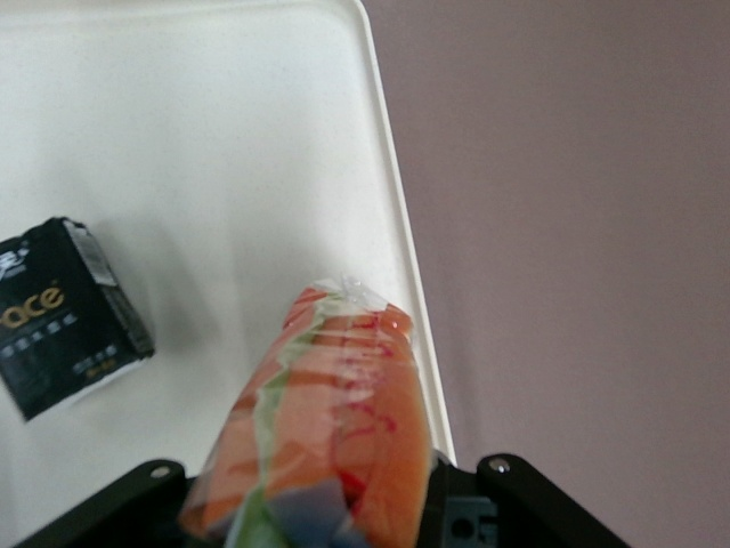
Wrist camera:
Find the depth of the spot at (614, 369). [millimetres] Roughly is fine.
Roughly 248mm.
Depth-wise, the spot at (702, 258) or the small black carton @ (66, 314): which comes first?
The small black carton @ (66, 314).
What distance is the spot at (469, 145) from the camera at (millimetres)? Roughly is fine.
Roughly 248mm.
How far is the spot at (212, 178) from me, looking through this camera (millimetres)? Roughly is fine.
Roughly 227mm.
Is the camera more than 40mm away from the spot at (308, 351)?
Yes.
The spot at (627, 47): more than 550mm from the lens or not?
No.
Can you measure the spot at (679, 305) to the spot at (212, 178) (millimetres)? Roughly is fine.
Roughly 274mm.
